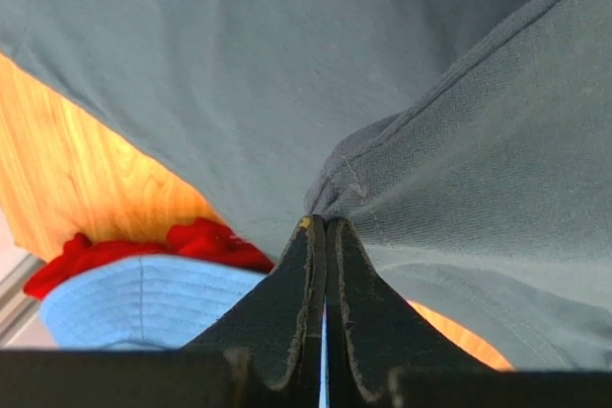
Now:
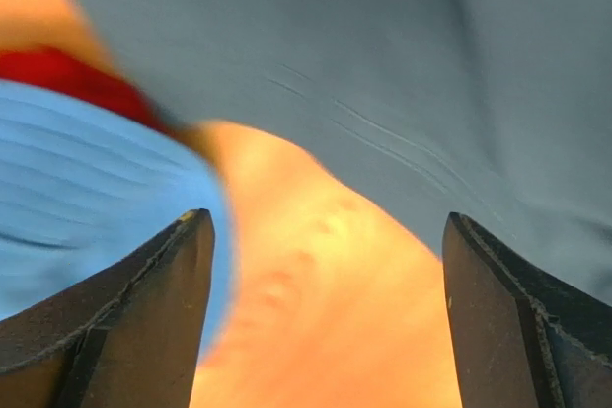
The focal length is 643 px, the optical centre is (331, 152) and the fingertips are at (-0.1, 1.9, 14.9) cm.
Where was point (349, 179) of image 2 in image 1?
[430, 304]
